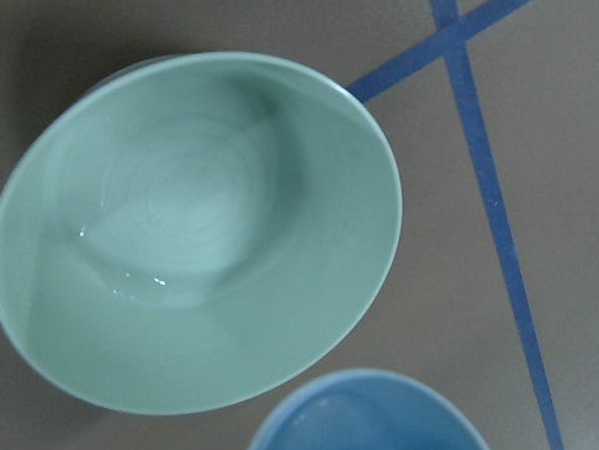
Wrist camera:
(1) Which is farther away in this picture, point (52, 422) or point (158, 139)?
Solution: point (52, 422)
(2) distance from point (404, 301) to point (378, 332) (centimeters)?
Solution: 2.0
(3) How much distance separates the camera from point (378, 332) (centimeters)?
Solution: 27.5
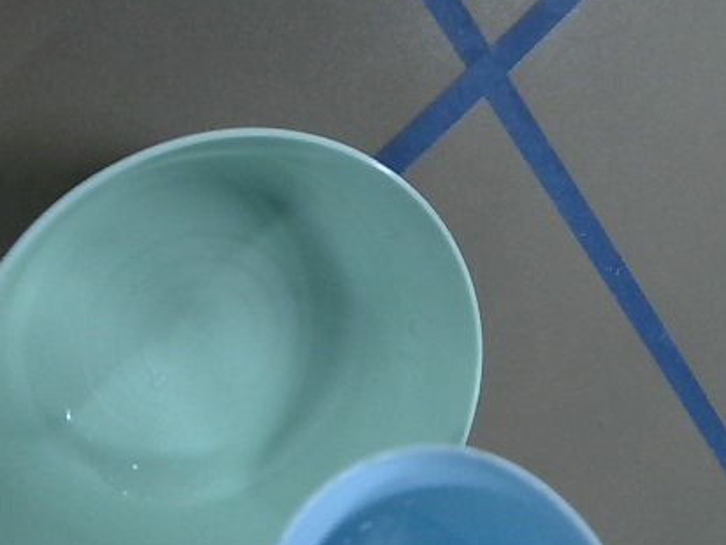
(4) Which is farther away in this picture, point (635, 188) or point (160, 461)?
Solution: point (635, 188)
(5) distance from point (398, 180) to point (635, 188) (centimeters)?
Solution: 12.5
(6) How much distance separates the camera from point (159, 356) (centimeters)?
Solution: 20.9
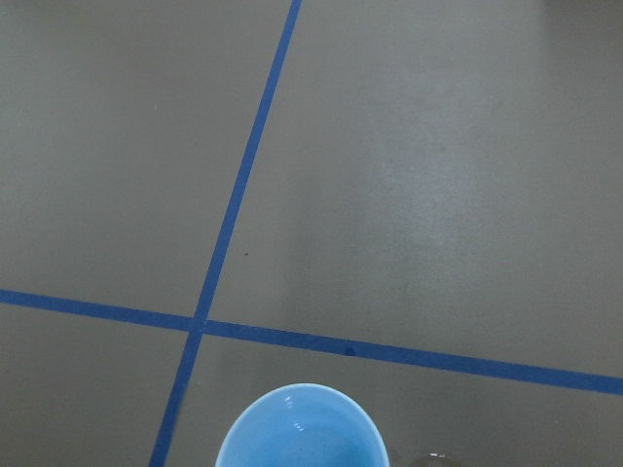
(7) Which is farther away in this picture, point (332, 51) or point (552, 400)?
Solution: point (332, 51)
(8) distance from point (491, 442) to point (184, 400) (centimeters)?
Solution: 18.2
(9) How much distance separates the camera from point (597, 180) (centimeters)?
Solution: 31.9
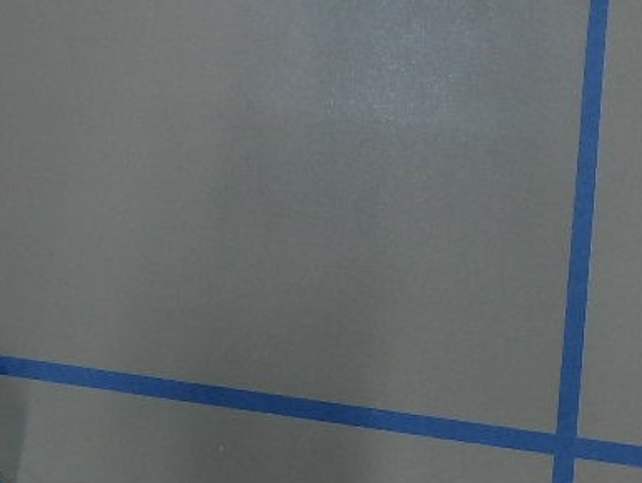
(10) distance from point (29, 378) to point (473, 160) (centimeters)?
Solution: 26.4
(11) How much distance separates the camera from point (157, 125) (centimeters)?
Solution: 42.5
